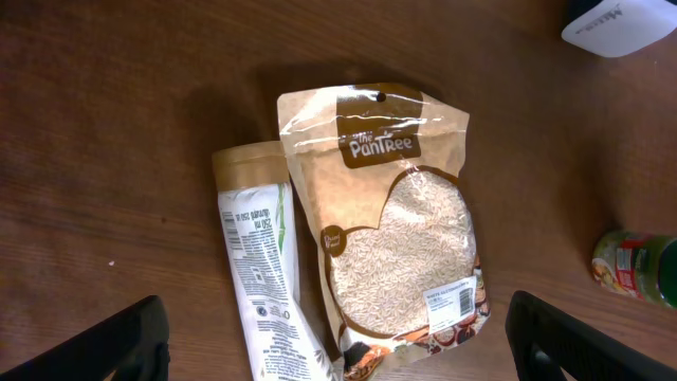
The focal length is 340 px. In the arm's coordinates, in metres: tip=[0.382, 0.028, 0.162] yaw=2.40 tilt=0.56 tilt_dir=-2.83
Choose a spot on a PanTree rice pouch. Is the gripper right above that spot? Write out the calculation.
PanTree rice pouch: at (372, 137)
Going straight down, the gripper lands at: (279, 249)
Gap right in the image: about 0.078 m
Gap up in the image: about 0.081 m
Image right, in the arm's axes = (cos(yaw), sin(yaw)) = (cos(2.40), sin(2.40)) = (-0.737, 0.675)
Image up, in the arm's axes = (-sin(yaw), cos(yaw)) = (-0.675, -0.737)
Move = gap right * image right + gap up * image up = 0.078 * (-0.737, 0.675) + 0.081 * (-0.675, -0.737) = (-0.112, -0.007) m
Goal = tip + move = (0.382, 0.028) + (-0.112, -0.007) = (0.270, 0.021) m
Length of the move = sqrt((-0.112)^2 + (-0.007)^2) = 0.112 m
Lined up (within 0.02 m)? 0.112 >= 0.02, so no
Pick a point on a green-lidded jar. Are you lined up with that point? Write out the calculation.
Green-lidded jar: at (633, 257)
Going straight down, the gripper lands at: (279, 249)
Gap right in the image: about 0.339 m
Gap up in the image: about -0.022 m
Image right, in the arm's axes = (cos(yaw), sin(yaw)) = (cos(2.40), sin(2.40)) = (-0.737, 0.675)
Image up, in the arm's axes = (-sin(yaw), cos(yaw)) = (-0.675, -0.737)
Move = gap right * image right + gap up * image up = 0.339 * (-0.737, 0.675) + (-0.022) * (-0.675, -0.737) = (-0.235, 0.245) m
Goal = tip + move = (0.382, 0.028) + (-0.235, 0.245) = (0.147, 0.273) m
Length of the move = sqrt((-0.235)^2 + 0.245^2) = 0.339 m
Lined up (within 0.02 m)? 0.339 >= 0.02, so no
